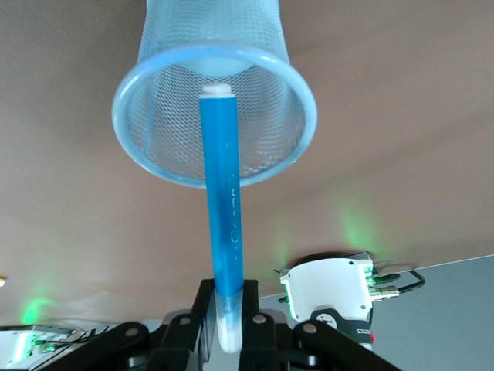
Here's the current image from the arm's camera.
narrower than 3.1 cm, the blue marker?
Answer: Yes.
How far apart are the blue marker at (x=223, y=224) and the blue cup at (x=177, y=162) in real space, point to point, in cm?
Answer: Around 5.1 cm.
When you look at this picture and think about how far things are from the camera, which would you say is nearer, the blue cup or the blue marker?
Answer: The blue marker.
